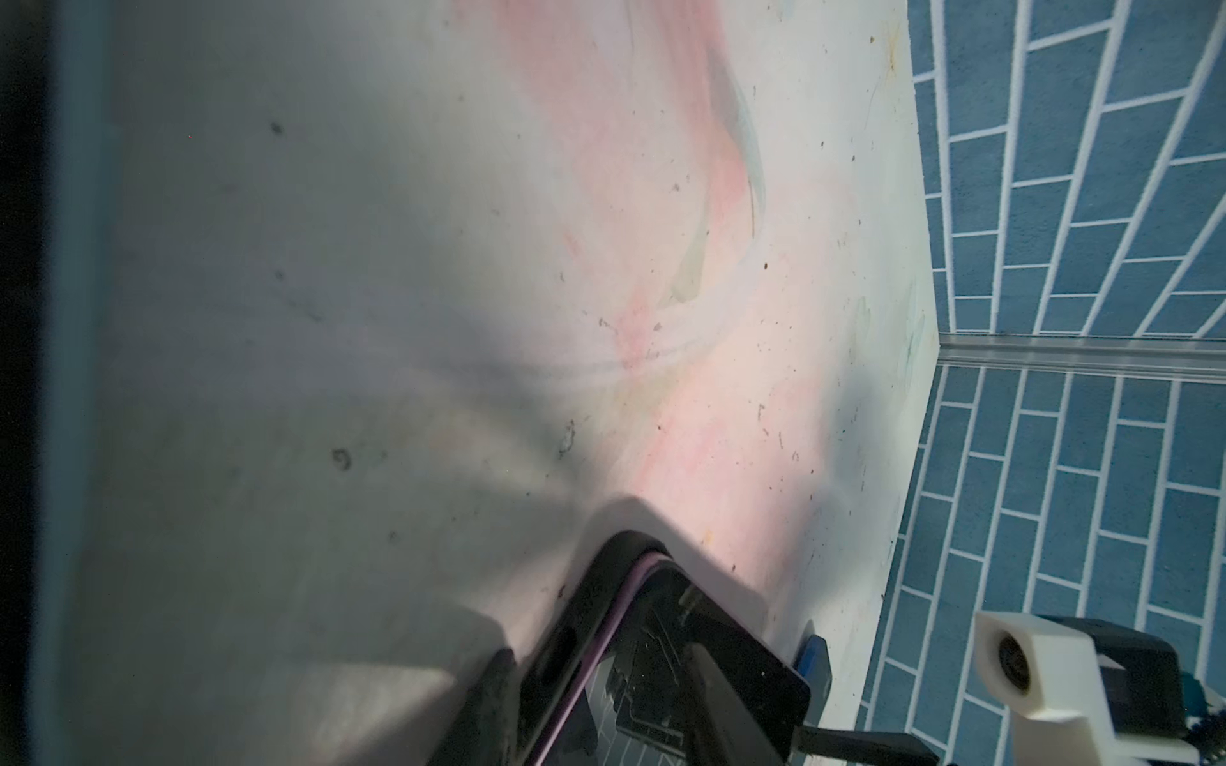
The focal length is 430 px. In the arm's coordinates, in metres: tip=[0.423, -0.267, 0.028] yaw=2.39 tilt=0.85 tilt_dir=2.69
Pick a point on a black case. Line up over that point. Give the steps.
Black case: at (584, 616)
Going straight down, the gripper lands at: (570, 651)
Offset right in the image: about 0.007 m
Offset up in the image: about 0.003 m
Image right, in the arm's axes = (cos(yaw), sin(yaw)) = (cos(2.39), sin(2.39)) = (-0.731, 0.683)
Image up, in the arm's axes = (-sin(yaw), cos(yaw)) = (-0.683, -0.731)
Move = offset right * image right + offset up * image up = 0.007 * (-0.731, 0.683) + 0.003 * (-0.683, -0.731) = (-0.007, 0.003) m
Goal = tip + move = (0.423, -0.267) + (-0.007, 0.003) = (0.416, -0.264) m
Length of the move = sqrt((-0.007)^2 + 0.003^2) = 0.008 m
Lined up to begin with (within 0.02 m)? 0.008 < 0.02, so yes
